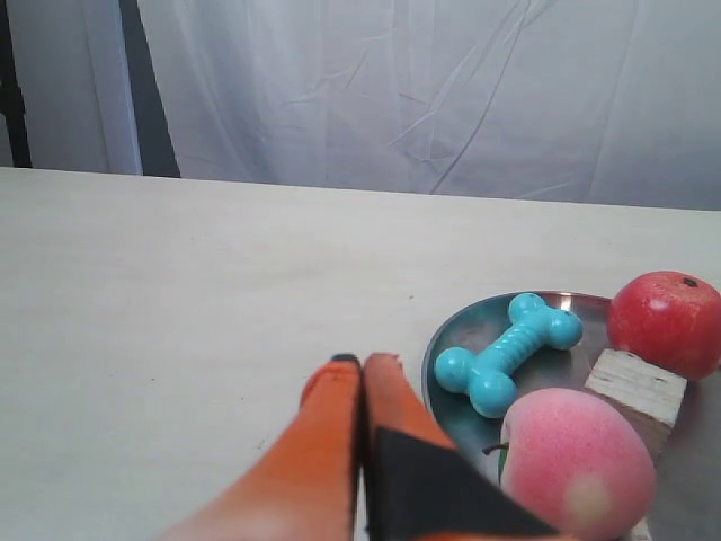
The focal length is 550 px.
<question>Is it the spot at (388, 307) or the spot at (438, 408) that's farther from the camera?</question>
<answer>Probably the spot at (388, 307).</answer>
